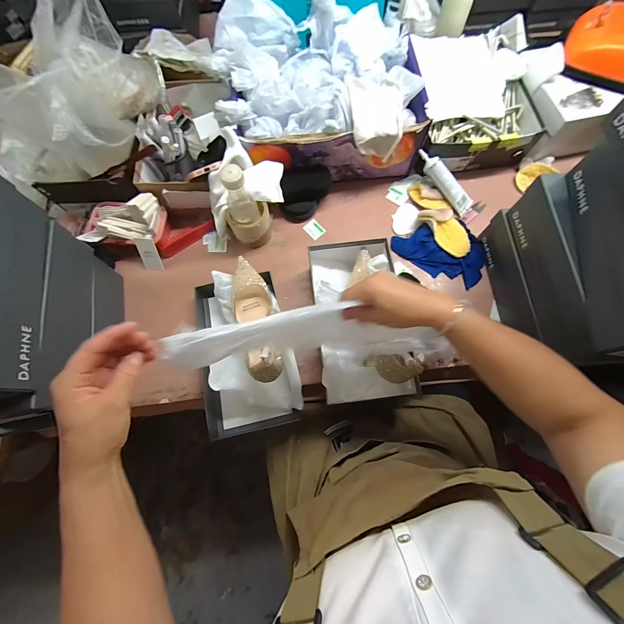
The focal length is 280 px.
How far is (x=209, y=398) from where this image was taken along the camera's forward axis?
0.523 meters

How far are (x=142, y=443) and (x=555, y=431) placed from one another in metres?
1.238

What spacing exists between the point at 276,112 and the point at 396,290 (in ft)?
1.535

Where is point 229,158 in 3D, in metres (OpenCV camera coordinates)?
(-0.159, -0.296, 0.548)

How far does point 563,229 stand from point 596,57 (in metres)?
0.491

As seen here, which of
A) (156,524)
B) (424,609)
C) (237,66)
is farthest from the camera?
(156,524)

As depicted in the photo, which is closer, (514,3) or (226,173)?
(226,173)

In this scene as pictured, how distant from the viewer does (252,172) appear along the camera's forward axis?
0.587 meters

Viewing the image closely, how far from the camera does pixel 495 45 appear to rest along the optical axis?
26.43 inches

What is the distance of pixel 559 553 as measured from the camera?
203 mm

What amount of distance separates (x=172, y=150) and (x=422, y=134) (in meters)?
0.514

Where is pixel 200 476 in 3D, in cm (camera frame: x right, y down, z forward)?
(-44.3, 65.1, 112.5)

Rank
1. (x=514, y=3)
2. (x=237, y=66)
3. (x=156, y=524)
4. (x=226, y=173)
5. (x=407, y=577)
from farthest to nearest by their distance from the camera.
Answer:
(x=156, y=524) → (x=514, y=3) → (x=237, y=66) → (x=226, y=173) → (x=407, y=577)

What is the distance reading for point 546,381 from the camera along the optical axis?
306 millimetres

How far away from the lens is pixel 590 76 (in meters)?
0.611

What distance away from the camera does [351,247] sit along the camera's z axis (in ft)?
1.884

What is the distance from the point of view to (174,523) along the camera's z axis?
3.521 ft

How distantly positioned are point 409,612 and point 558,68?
940 mm

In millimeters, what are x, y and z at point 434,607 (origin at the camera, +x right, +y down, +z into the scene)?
(86, 207, 199)

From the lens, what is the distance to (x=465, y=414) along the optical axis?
52.9 cm

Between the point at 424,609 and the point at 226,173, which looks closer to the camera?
the point at 424,609

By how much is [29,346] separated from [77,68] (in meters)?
0.525

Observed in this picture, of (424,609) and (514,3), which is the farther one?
(514,3)
